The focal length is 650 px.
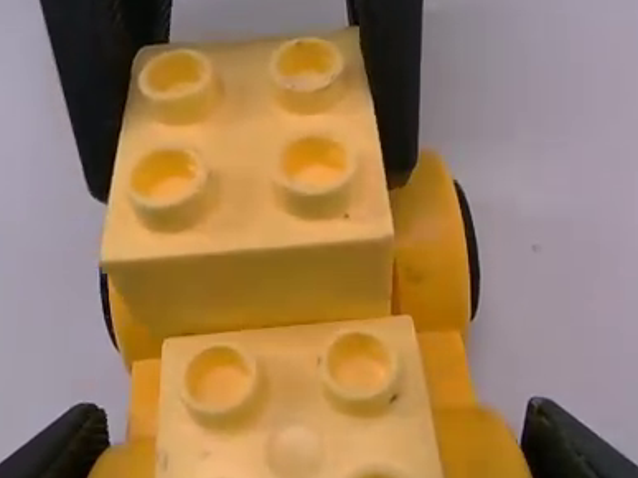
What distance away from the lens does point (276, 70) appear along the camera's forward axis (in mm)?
81

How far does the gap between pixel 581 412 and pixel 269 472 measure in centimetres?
6.7

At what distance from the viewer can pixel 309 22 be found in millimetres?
180

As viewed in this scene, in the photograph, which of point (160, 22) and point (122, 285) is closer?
point (122, 285)

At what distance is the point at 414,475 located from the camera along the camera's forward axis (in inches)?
2.74

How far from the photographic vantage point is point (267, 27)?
7.08 inches

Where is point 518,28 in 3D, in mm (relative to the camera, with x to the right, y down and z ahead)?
(54, -57, 174)

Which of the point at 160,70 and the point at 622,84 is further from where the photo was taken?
the point at 622,84

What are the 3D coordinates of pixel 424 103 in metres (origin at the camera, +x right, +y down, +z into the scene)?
(0.026, -0.034, 0.159)

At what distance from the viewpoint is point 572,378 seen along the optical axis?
0.118 m

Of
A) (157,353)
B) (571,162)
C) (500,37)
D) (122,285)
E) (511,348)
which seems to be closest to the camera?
(122,285)

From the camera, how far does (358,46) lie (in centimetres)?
8.5

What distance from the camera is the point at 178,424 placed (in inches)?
2.92

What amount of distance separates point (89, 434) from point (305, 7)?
0.137 m

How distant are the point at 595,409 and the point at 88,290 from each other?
0.326ft

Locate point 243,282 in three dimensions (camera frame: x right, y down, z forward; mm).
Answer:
(-9, 5, 75)

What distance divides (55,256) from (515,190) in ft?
0.332

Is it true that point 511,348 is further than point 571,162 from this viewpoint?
No

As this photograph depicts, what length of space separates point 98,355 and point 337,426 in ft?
0.225

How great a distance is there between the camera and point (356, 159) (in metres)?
0.075

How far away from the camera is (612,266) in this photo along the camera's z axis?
13.0 cm

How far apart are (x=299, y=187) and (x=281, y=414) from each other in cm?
2.6

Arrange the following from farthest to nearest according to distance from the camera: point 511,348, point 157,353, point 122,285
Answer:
point 511,348 > point 157,353 > point 122,285
